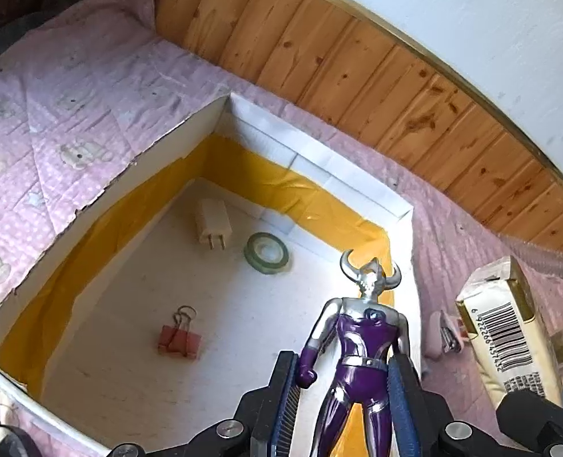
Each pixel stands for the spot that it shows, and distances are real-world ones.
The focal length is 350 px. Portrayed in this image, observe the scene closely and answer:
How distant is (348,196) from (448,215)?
1.332ft

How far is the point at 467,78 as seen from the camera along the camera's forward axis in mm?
551

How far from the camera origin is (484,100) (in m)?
0.562

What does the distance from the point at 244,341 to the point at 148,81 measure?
0.434 metres

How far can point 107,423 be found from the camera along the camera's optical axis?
203mm

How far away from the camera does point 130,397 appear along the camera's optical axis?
0.224 metres

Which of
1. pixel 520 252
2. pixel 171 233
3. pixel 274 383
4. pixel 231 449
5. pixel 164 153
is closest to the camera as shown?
pixel 231 449

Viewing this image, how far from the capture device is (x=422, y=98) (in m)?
0.597

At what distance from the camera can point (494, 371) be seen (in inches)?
3.92

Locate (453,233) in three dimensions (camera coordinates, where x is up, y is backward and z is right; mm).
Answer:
(-4, -628, 331)

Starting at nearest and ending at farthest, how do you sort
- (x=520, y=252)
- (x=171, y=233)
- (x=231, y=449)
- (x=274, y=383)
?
(x=231, y=449)
(x=274, y=383)
(x=171, y=233)
(x=520, y=252)

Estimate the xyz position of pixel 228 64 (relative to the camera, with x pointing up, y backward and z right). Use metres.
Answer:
(0.325, -0.643, -0.114)

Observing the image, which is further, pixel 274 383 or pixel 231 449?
pixel 274 383

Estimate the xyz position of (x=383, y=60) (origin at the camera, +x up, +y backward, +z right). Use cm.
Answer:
(31.2, -57.4, 17.1)

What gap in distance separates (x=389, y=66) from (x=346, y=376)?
607mm

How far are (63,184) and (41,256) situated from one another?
0.213 m

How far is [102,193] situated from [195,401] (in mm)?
166

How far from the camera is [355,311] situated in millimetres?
121

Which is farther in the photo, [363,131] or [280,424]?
[363,131]

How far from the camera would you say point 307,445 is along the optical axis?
0.251 meters

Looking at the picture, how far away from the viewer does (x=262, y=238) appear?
37.9 centimetres

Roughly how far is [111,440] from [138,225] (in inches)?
6.80

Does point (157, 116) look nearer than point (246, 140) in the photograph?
No
